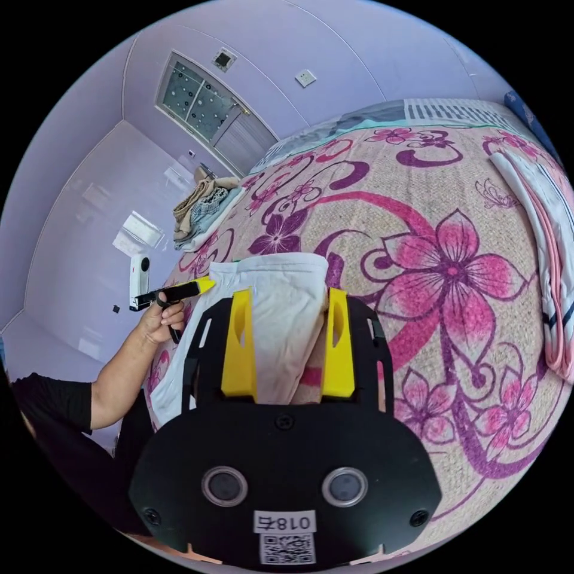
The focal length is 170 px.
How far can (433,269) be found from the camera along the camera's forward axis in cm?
11.5

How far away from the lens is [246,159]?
4.540 ft

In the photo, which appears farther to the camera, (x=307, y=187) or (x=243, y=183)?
(x=243, y=183)

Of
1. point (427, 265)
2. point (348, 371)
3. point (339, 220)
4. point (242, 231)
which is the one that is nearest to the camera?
point (348, 371)

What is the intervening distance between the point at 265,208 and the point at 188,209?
349 mm

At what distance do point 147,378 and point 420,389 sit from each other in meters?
0.653

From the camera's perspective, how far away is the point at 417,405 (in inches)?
3.13

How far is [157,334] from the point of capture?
0.985 feet

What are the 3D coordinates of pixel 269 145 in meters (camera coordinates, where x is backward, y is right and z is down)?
(-1.119, -0.149, -1.251)

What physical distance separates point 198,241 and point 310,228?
19.85 inches

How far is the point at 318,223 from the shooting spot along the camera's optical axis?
0.235 metres

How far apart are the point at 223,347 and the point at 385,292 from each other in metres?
0.138

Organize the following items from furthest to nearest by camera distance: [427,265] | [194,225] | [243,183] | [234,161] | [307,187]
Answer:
[234,161] > [243,183] > [194,225] > [307,187] > [427,265]

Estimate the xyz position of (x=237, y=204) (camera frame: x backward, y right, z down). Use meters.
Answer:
(-0.614, -0.202, -0.355)

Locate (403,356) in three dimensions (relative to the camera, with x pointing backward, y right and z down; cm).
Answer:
(-10.4, 8.9, 4.9)

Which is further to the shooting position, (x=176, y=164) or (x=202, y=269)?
(x=176, y=164)

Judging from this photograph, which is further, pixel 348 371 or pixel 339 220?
pixel 339 220

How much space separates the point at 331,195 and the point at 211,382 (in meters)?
0.292

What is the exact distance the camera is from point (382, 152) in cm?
23.0

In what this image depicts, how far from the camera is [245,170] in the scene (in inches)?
60.69

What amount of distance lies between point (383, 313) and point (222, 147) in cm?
207.3

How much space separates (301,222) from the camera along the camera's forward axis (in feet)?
0.863

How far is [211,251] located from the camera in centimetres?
51.1
